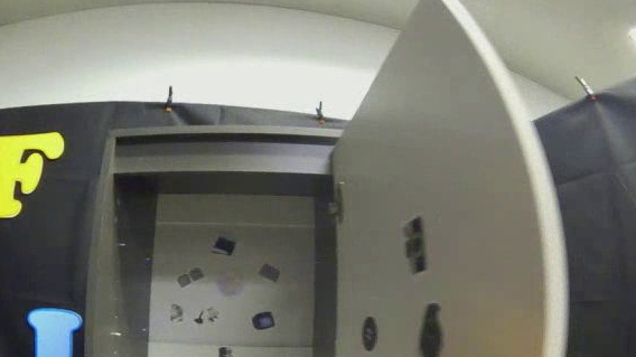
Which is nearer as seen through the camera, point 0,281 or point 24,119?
point 0,281

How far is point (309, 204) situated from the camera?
2.662 ft

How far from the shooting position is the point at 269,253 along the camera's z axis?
0.747m

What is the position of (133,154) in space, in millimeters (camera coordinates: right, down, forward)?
(-283, -55, 530)

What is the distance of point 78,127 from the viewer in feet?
3.088

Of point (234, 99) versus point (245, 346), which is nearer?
point (245, 346)

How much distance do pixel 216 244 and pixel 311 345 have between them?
0.315 metres

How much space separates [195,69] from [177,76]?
0.069m

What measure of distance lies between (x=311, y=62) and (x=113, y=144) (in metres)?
0.958

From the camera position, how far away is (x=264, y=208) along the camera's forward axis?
790mm

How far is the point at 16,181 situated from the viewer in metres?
0.819

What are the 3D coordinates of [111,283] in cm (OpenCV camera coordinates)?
(-31.8, 17.6, 48.0)

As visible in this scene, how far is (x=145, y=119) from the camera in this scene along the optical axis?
3.310 feet

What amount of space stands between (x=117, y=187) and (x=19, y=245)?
0.536 meters

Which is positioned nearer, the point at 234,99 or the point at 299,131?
the point at 299,131

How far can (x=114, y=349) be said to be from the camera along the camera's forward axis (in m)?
0.447

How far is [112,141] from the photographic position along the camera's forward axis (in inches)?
20.74

